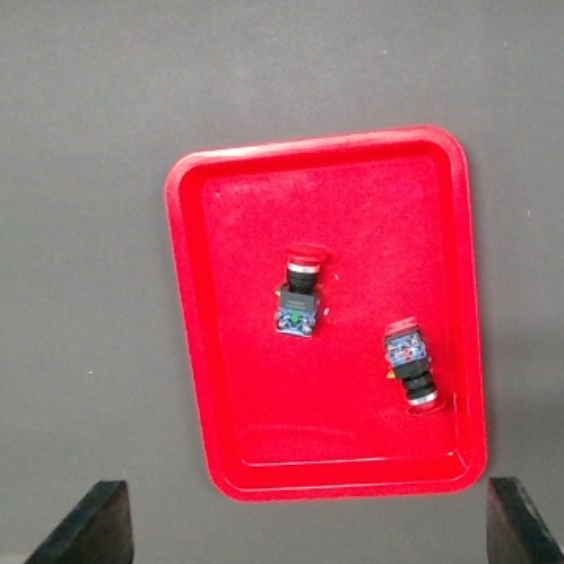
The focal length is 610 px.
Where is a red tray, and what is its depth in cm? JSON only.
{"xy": [304, 416], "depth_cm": 59.5}
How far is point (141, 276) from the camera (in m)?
0.585
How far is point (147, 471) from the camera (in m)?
0.624
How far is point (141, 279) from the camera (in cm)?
58.6
